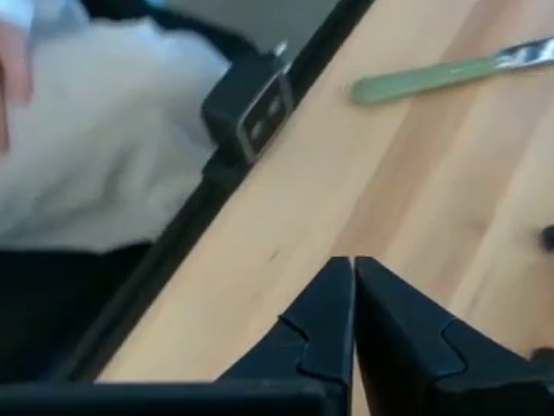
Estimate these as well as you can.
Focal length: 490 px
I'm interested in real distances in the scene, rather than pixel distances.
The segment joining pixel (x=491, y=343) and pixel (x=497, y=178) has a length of 25 cm.
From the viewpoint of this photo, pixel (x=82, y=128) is 41 cm away.
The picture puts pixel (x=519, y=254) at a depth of 28 cm.
